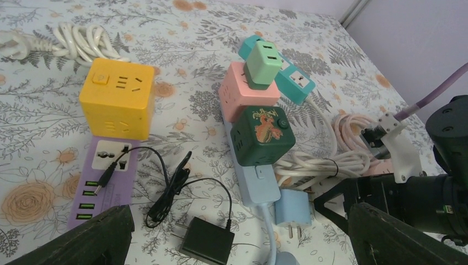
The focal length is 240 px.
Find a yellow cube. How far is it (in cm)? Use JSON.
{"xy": [117, 95], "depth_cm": 22.3}
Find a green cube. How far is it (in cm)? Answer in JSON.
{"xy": [262, 135], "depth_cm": 26.6}
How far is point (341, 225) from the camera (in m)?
0.28
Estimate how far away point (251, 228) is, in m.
0.29
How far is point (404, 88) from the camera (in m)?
0.66
